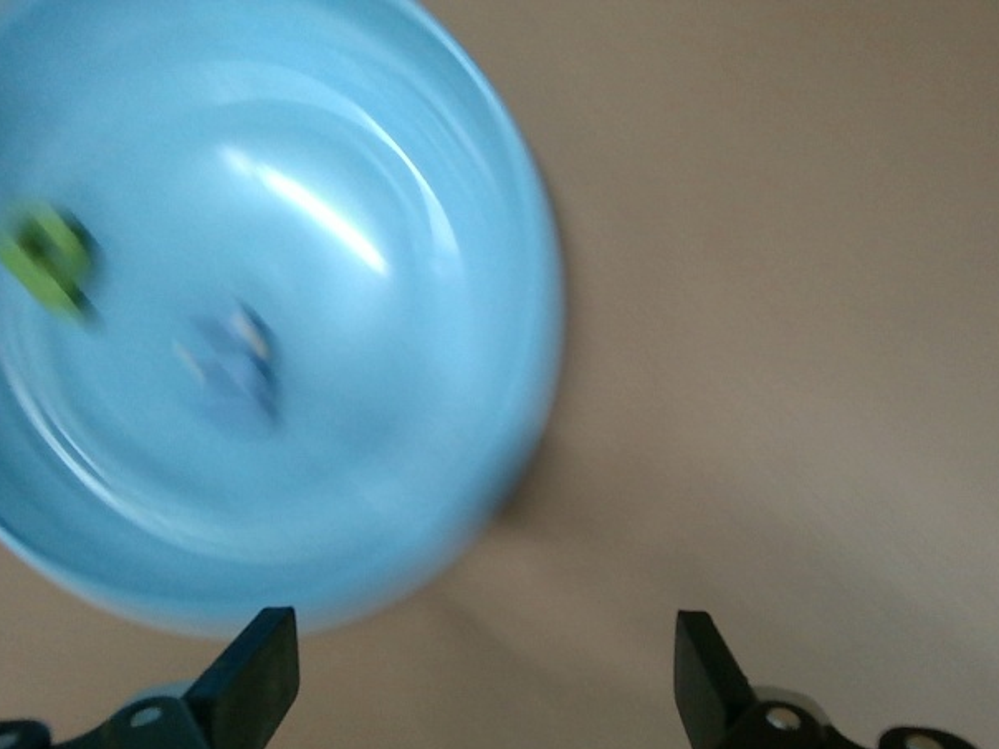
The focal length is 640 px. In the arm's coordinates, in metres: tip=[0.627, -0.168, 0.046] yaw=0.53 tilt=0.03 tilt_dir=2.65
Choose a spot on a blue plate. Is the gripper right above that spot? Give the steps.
Blue plate: pixel (487, 217)
Going straight down, the gripper lands at: (497, 582)
Error right in the picture: about 0.001 m
Error up in the picture: about 0.116 m
Picture right, in the arm's axes = (cos(yaw), sin(yaw)) = (cos(0.53), sin(0.53)) = (0.863, 0.506)
Picture up, in the arm's axes = (-sin(yaw), cos(yaw)) = (-0.506, 0.863)
Move = error right * picture right + error up * picture up = 0.001 * (0.863, 0.506) + 0.116 * (-0.506, 0.863) = (-0.058, 0.101) m
Goal = tip + move = (0.627, -0.168) + (-0.058, 0.101) = (0.569, -0.067) m
Length of the move = sqrt((-0.058)^2 + 0.101^2) = 0.116 m
Lined up (within 0.02 m)? 0.116 >= 0.02, so no
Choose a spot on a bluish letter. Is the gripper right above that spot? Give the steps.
Bluish letter: pixel (234, 361)
Going straight down, the gripper lands at: (497, 582)
Error right in the picture: about -0.081 m
Error up in the picture: about 0.075 m
Picture right, in the arm's axes = (cos(yaw), sin(yaw)) = (cos(0.53), sin(0.53)) = (0.863, 0.506)
Picture up, in the arm's axes = (-sin(yaw), cos(yaw)) = (-0.506, 0.863)
Move = error right * picture right + error up * picture up = -0.081 * (0.863, 0.506) + 0.075 * (-0.506, 0.863) = (-0.108, 0.024) m
Goal = tip + move = (0.627, -0.168) + (-0.108, 0.024) = (0.519, -0.144) m
Length of the move = sqrt((-0.108)^2 + 0.024^2) = 0.111 m
Lined up (within 0.02 m)? 0.111 >= 0.02, so no
